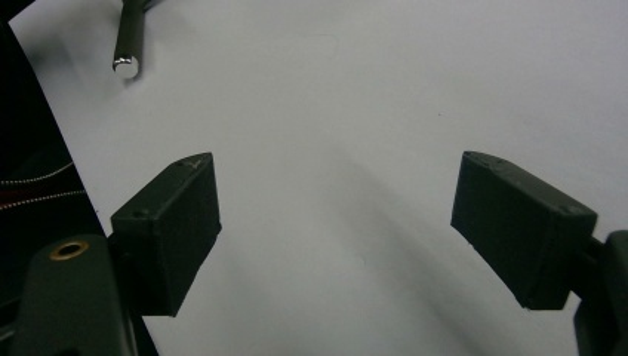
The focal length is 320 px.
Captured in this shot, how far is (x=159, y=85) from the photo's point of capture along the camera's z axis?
261 mm

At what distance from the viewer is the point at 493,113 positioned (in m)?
0.161

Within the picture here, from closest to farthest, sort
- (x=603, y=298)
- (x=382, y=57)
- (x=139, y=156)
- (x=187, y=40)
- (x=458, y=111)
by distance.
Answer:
(x=603, y=298), (x=458, y=111), (x=382, y=57), (x=139, y=156), (x=187, y=40)

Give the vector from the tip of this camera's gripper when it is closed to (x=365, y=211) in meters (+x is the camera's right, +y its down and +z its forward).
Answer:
(0.016, 0.007, 0.044)

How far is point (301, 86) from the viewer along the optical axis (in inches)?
8.30

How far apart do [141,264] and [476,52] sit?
0.196m

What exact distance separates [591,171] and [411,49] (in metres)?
0.115

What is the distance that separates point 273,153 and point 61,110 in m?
0.232

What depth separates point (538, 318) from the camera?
0.379ft

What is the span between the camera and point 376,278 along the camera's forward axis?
0.458 feet

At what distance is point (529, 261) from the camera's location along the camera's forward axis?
0.076 m

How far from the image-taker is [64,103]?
0.293 meters

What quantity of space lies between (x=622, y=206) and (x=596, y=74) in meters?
0.070

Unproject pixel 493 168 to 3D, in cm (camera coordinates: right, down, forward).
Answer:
(5.0, -0.3, 8.9)

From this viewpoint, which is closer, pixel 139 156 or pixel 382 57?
pixel 382 57

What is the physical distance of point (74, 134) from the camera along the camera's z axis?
264 mm

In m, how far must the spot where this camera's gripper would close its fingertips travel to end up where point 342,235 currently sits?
0.046

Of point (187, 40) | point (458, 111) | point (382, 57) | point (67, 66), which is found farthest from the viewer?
point (67, 66)

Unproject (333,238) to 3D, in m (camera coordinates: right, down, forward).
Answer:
(0.010, 0.028, 0.154)

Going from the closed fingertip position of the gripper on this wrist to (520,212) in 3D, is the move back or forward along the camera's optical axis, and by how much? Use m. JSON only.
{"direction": "back", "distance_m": 0.035}

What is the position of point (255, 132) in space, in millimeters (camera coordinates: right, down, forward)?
(-36, -29, 203)

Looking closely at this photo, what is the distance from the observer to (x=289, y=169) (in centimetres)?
18.2

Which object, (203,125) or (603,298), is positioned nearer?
(603,298)

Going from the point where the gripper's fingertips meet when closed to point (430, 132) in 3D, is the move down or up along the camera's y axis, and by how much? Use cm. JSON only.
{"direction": "up", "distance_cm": 3.2}

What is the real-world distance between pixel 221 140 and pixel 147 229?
149mm

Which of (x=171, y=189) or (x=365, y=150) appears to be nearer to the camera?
(x=171, y=189)

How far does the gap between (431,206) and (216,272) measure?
111mm
